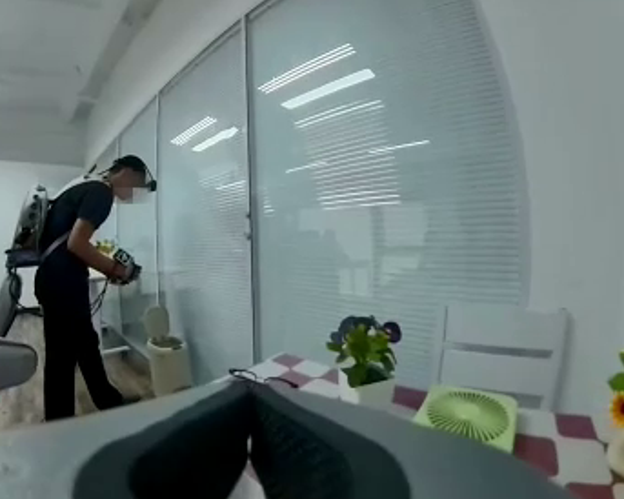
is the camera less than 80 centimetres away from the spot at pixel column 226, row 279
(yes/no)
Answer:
no
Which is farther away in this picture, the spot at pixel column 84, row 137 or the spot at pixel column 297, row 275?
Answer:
the spot at pixel column 84, row 137
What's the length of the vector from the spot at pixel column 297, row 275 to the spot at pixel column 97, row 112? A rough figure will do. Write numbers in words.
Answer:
four hundred twelve centimetres
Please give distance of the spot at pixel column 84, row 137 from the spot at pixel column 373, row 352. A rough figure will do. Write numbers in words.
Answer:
five hundred twenty-four centimetres
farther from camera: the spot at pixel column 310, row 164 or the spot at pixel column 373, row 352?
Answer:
the spot at pixel column 310, row 164
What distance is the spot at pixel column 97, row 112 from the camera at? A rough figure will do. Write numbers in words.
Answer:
two hundred ninety-nine centimetres
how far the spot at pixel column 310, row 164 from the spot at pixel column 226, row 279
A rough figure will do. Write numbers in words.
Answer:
seventy-six centimetres
